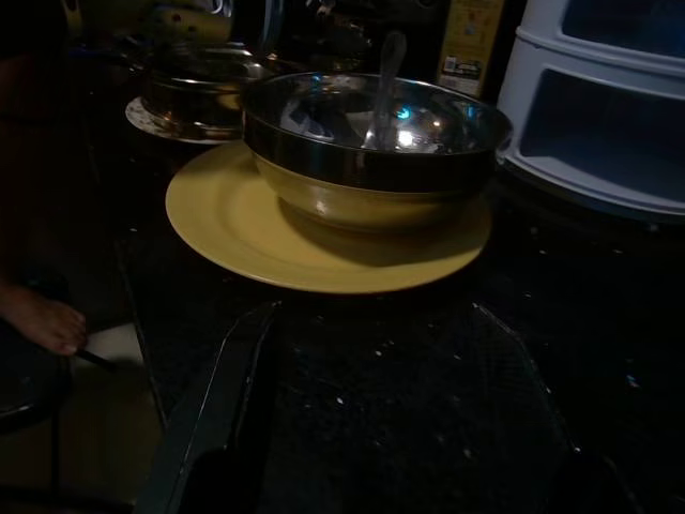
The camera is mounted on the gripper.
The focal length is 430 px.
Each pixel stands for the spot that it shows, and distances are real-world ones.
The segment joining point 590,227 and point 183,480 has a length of 14.0 inches.
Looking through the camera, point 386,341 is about 8.5 inches away.
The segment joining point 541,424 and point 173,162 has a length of 13.7 inches.
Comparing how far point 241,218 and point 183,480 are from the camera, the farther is point 241,218.
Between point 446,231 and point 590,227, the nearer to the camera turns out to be point 446,231.
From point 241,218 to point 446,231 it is 5.2 inches.
